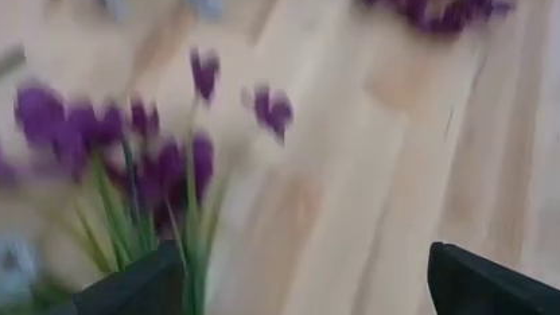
Question: Note to self: check how much farther the surface at (393, 2) is from the camera than the surface at (80, 0). Answer in a sentence.
Answer: Taking the surface at (80, 0) as the reference, the surface at (393, 2) is farther away by 3.6 inches.

Question: Need depth of the surface at (302, 162) from the camera. Tell me briefly.
Answer: The depth at the surface at (302, 162) is 11.8 inches.

Question: Checking: how far is the surface at (267, 244) from my camera right now? Answer in a sentence.
Answer: By my estimate, the surface at (267, 244) is 10.7 inches from the camera.

